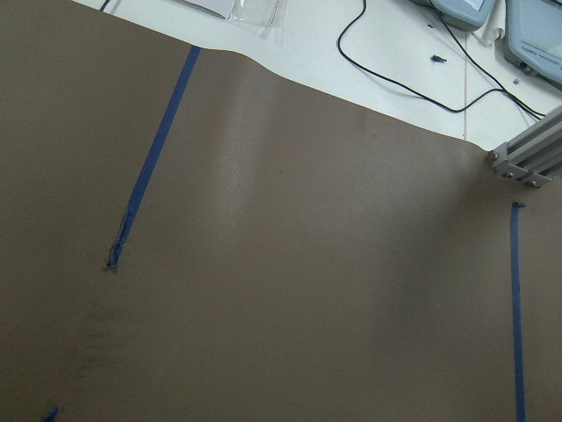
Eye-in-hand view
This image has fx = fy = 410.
What's the distance from my viewpoint to the spot at pixel (157, 138)?
Answer:
Depth: 390 mm.
Compute the depth of the spot at pixel (257, 18) in camera coordinates.
Answer:
621 mm or so.
Are the camera and the spot at pixel (294, 220) separated by more than 300 mm?
Answer:
yep
How far does the spot at pixel (29, 46) lie from the point of view of this shot?
Answer:
The camera is 389 mm from the spot at pixel (29, 46).
camera to the spot at pixel (406, 381) distance pls
Answer:
Its depth is about 367 mm.
